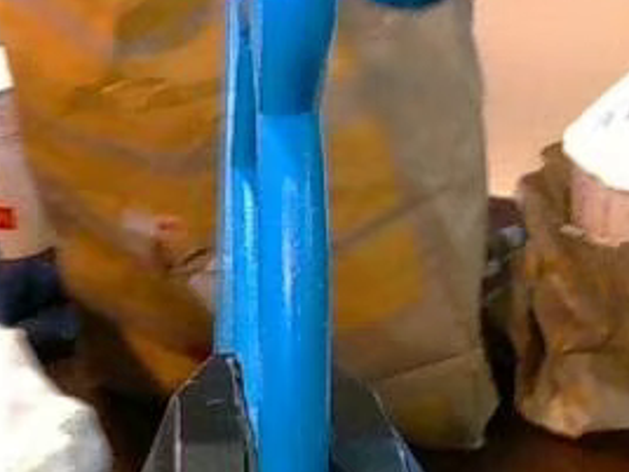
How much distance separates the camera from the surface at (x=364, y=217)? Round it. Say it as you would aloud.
thirteen inches
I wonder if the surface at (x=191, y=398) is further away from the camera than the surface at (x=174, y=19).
nope
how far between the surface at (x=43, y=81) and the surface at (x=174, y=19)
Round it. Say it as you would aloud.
two inches
